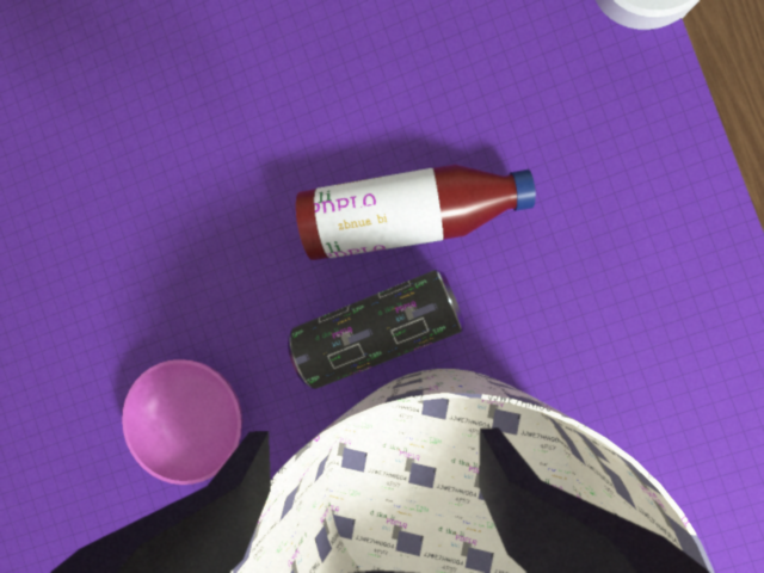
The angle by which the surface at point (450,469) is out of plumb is 90°.
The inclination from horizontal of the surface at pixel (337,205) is 14°.
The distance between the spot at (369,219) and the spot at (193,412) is 0.24 meters.
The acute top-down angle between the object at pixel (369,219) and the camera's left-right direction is 9°.
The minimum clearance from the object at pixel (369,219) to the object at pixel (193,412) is 0.12 meters.
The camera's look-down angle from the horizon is 84°.
